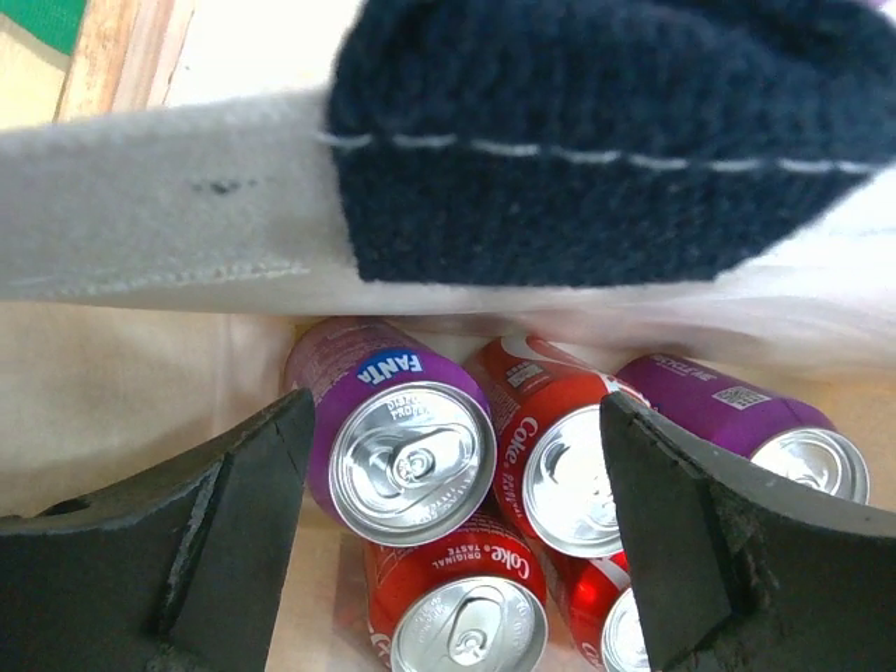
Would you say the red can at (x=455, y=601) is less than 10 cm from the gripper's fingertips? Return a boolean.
True
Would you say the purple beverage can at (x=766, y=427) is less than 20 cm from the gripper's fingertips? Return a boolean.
True
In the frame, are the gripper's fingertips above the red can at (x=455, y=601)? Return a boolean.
True
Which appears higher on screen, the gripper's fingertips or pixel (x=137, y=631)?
The gripper's fingertips
